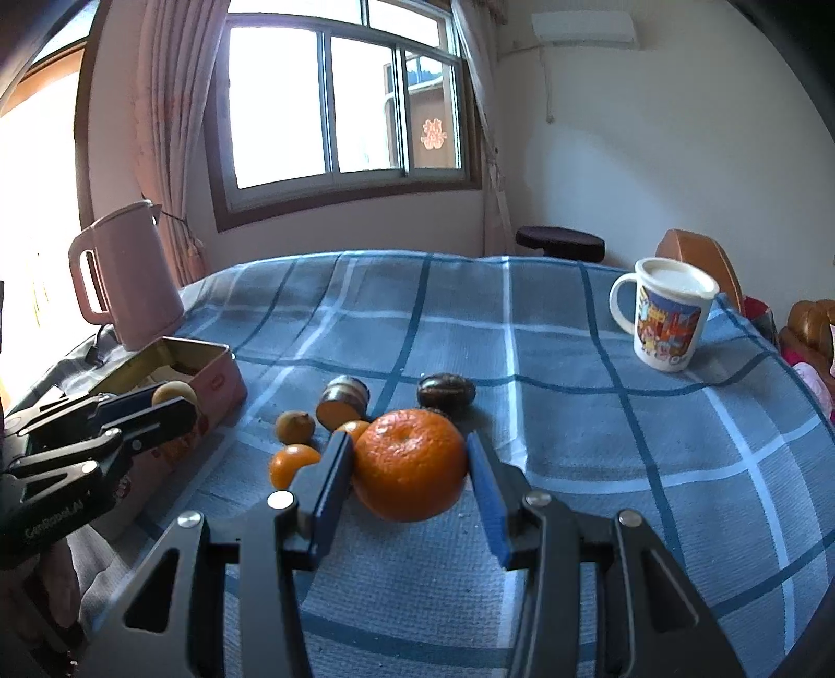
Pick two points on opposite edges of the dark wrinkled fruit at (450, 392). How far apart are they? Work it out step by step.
True size ≈ 4.2 cm
Edges: (418, 384), (473, 399)
Apparent size = √((473 - 418)² + (399 - 384)²) = 57 px
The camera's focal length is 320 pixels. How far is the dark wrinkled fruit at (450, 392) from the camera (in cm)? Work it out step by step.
Depth = focal length × true size / apparent size = 320 × 4.2 / 57 = 23.6 cm
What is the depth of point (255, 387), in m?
0.277
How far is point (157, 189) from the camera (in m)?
0.714
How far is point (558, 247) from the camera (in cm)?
175.9
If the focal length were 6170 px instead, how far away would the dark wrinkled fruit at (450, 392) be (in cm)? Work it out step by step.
Depth = focal length × true size / apparent size = 6170 × 4.2 / 57 = 454.6 cm
